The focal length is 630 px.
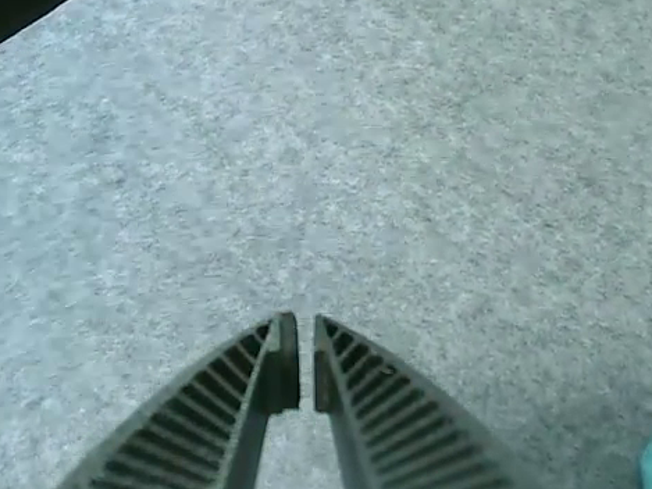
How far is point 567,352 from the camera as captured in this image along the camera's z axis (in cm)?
29.8

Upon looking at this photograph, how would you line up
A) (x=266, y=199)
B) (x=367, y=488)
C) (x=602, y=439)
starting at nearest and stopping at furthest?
(x=367, y=488), (x=602, y=439), (x=266, y=199)

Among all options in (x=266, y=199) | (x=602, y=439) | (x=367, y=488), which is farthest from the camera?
(x=266, y=199)

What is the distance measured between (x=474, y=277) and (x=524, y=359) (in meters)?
0.046

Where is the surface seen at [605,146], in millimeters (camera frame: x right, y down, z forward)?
(155, -54, 346)

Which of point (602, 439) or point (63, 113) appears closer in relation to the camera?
point (602, 439)

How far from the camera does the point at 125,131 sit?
13.99 inches

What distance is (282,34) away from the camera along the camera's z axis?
384mm

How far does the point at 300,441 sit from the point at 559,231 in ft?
0.552

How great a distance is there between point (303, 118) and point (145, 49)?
10.9 cm

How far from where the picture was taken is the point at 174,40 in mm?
383

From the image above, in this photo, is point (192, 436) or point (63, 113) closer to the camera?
point (192, 436)

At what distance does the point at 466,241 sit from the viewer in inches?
12.77

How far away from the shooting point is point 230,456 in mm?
94

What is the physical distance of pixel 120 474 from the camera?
9.1 cm

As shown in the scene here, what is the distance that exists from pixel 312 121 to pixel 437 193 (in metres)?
0.083

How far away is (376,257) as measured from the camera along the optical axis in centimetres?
32.1

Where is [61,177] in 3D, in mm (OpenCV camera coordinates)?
(-143, -37, 344)

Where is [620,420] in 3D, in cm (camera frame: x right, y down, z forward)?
(13.3, 8.0, 28.5)

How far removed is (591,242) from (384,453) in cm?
26.2

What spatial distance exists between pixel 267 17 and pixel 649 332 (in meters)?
0.281

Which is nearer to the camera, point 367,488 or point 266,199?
point 367,488

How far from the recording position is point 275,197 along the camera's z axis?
0.337 metres
